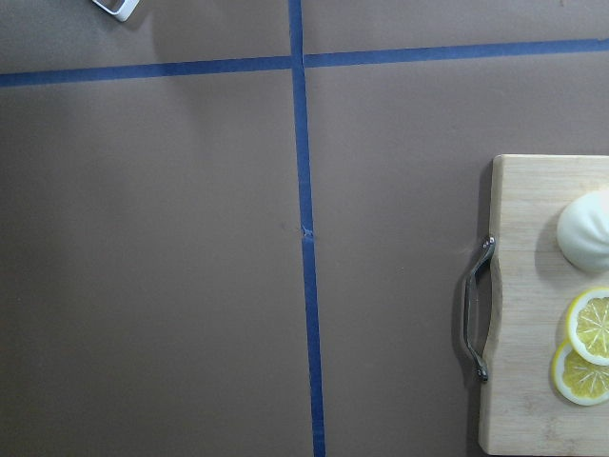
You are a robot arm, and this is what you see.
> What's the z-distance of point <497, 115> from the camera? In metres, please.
approximately 0.344 m
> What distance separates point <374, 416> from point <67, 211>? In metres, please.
approximately 0.299 m
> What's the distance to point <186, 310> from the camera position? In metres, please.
approximately 0.358 m
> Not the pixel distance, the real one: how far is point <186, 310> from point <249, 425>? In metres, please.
approximately 0.108 m
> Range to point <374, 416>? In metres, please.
approximately 0.364 m
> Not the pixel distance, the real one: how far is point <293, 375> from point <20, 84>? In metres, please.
approximately 0.316 m
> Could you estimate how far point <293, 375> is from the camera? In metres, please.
approximately 0.362 m
